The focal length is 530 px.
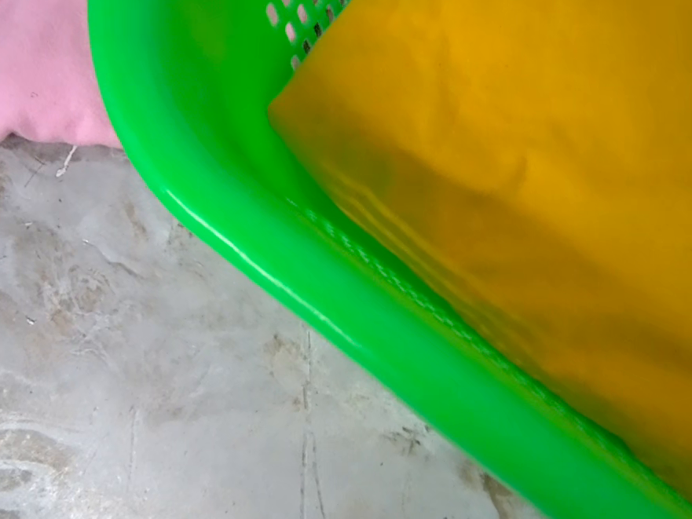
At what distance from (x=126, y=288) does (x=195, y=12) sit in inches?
4.46

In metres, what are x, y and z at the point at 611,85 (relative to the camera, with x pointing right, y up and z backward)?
(0.088, 0.053, -0.191)

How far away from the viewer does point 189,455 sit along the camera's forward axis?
20.2 centimetres

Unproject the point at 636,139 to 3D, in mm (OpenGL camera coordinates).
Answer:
(96, 36, -188)

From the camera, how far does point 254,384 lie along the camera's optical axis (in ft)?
0.68

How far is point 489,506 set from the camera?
0.19 meters

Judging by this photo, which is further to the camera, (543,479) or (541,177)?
(541,177)

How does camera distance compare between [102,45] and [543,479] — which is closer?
[543,479]

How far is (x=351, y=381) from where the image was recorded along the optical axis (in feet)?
0.67

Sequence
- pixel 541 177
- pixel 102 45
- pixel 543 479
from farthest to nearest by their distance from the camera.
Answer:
pixel 541 177 → pixel 102 45 → pixel 543 479

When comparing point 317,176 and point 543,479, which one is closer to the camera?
point 543,479

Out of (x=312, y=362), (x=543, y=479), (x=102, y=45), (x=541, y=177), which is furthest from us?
(x=312, y=362)

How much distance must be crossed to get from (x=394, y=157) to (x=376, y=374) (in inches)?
3.70

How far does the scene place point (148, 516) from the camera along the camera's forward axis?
0.20 meters

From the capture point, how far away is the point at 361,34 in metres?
0.20

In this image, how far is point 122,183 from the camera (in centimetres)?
22.5

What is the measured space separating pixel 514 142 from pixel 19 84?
0.20 metres

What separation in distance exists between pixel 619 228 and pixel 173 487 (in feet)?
0.61

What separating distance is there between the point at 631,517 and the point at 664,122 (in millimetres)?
132

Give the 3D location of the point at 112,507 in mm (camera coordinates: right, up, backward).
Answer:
(-95, -95, -200)

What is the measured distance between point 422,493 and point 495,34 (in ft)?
0.51

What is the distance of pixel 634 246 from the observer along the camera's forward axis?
0.18 metres

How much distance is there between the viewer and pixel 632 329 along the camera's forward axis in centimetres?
17.5
